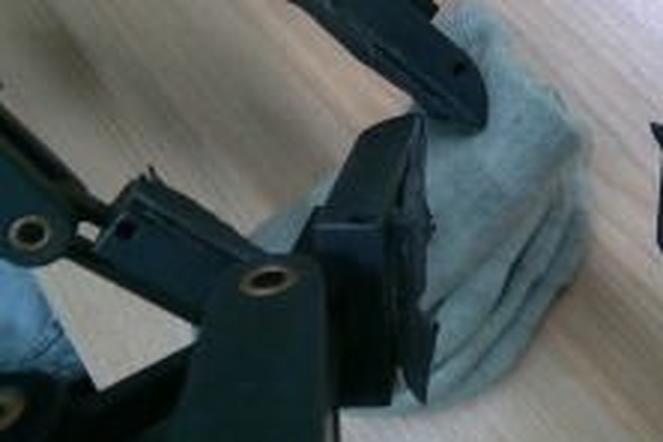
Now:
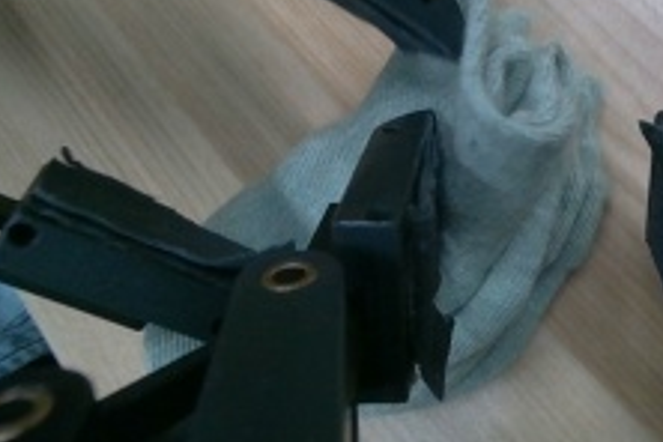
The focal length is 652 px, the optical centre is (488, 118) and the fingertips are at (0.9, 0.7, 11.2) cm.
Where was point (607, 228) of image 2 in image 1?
[592, 251]
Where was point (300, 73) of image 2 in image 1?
[324, 115]
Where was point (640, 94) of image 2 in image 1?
[623, 138]
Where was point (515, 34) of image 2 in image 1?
[517, 83]
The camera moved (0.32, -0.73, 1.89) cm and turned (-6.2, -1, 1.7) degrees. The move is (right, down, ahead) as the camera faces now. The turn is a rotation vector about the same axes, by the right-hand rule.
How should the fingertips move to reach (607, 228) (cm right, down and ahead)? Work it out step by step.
Same point in image 1: (592, 251)
Lens distortion: small
Without the rotation = (592, 251) rotated by (6.2, 1, -1.7) degrees = (605, 176)
Shift in y = 176 - 228 = -52 px
Pixels from centre = 176 - 118 = 58 px
Depth = (focal length * move down - pixels from centre * move ahead) / shift = (652 * (-0.73) - 58 * 1.89) / (-52) = (-475.96 - 109.62) / (-52) = -585.58 / (-52) = 11.3 cm
Right of the camera = (x - centre x) * depth / focal length = (607 - 488) * 11.3 / 652 = 2.1 cm
Down from the camera = (y - centre y) * depth / focal length = (228 - 118) * 11.3 / 652 = 1.9 cm
Offset = (right, down, depth) - fingertips = (2.1, 1.9, 11.3) - (0.9, 0.7, 11.2) = (1.2, 1.2, 0.1) cm
Would closing now pinch that exact spot? maybe
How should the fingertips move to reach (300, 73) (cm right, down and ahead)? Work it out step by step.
Same point in image 1: (324, 115)
Lens distortion: small
Without the rotation = (324, 115) rotated by (6.2, 1, -1.7) degrees = (334, 49)
Shift in x = 334 - 300 = 34 px
Pixels from centre = 334 - 488 = -154 px
Depth = (focal length * move right - pixels from centre * move ahead) / shift = (652 * 0.32 - (-154) * 1.89) / 34 = (208.64 - (-291.06)) / 34 = 499.7 / 34 = 14.7 cm
Right of the camera = (x - centre x) * depth / focal length = (300 - 488) * 14.7 / 652 = -4.2 cm
Down from the camera = (y - centre y) * depth / focal length = (73 - 118) * 14.7 / 652 = -1.0 cm
Offset = (right, down, depth) - fingertips = (-4.2, -1.0, 14.7) - (0.9, 0.7, 11.2) = (-5.1, -1.7, 3.5) cm
Would closing now pinch that exact spot? no
